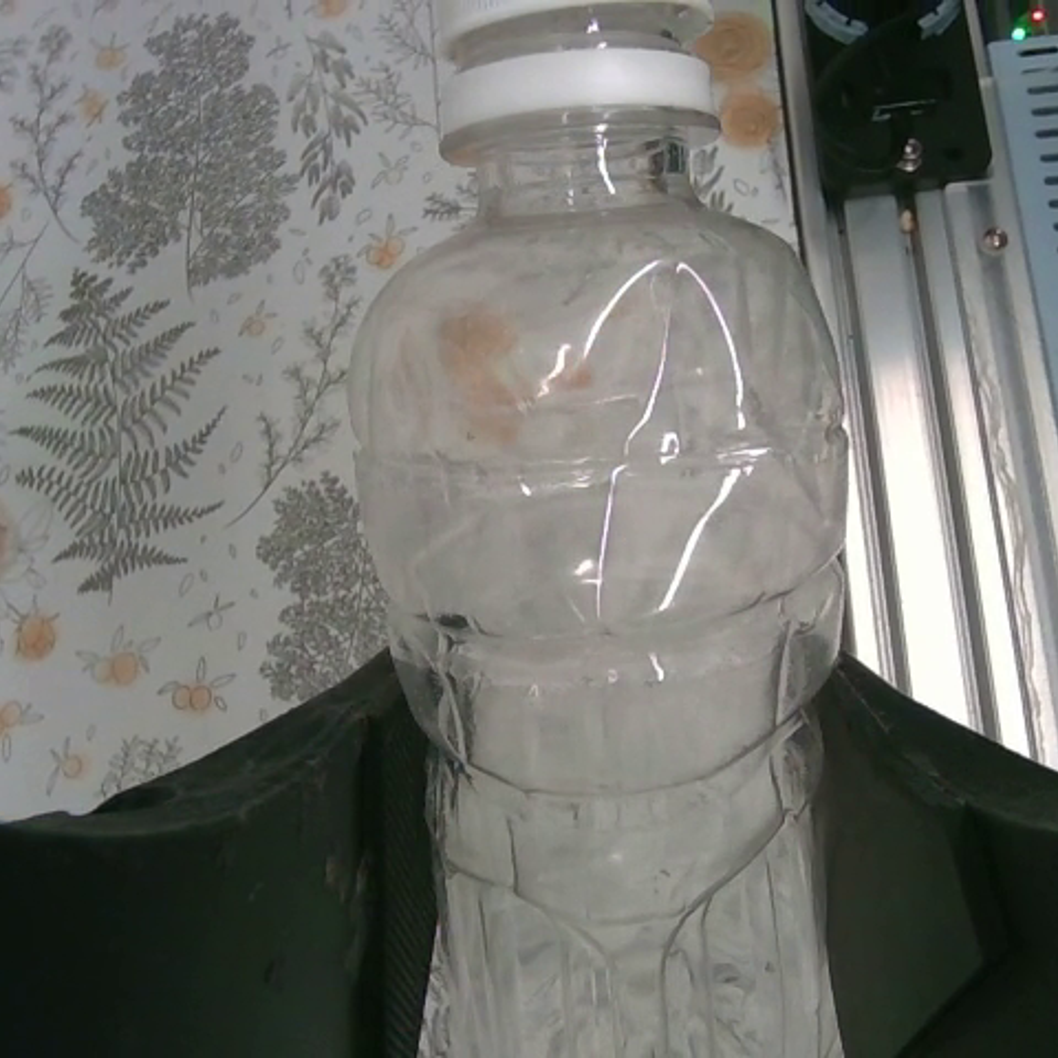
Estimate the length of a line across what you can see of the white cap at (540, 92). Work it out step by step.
Physical span ~ 2.9 cm
Edges: (440, 98), (709, 82)
Span in pixels = sqrt((709 - 440)**2 + (98 - 82)**2) = 269 px
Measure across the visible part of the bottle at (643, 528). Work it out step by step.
Physical span ~ 5.5 cm
Edges: (366, 528), (840, 528)
Span in pixels = 840 - 366 = 474 px
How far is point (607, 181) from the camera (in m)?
0.091
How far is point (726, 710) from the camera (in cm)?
9.0
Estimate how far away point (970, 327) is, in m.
0.351
